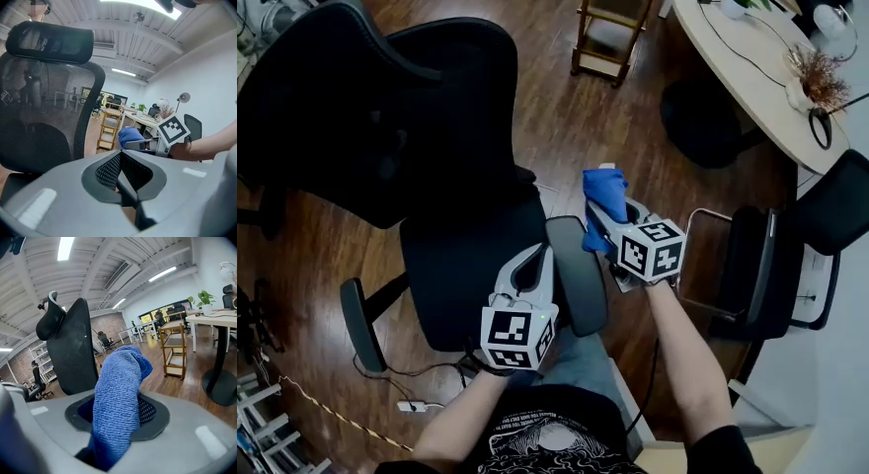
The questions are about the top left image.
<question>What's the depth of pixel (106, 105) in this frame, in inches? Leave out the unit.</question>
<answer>173.9</answer>
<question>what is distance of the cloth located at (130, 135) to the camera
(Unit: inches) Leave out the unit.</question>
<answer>9.5</answer>
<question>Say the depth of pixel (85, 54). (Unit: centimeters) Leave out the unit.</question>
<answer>16.6</answer>
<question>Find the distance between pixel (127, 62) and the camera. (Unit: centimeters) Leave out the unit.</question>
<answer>256.8</answer>
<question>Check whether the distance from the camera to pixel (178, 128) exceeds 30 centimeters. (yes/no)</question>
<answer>no</answer>
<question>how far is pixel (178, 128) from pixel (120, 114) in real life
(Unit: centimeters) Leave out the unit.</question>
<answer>92.6</answer>
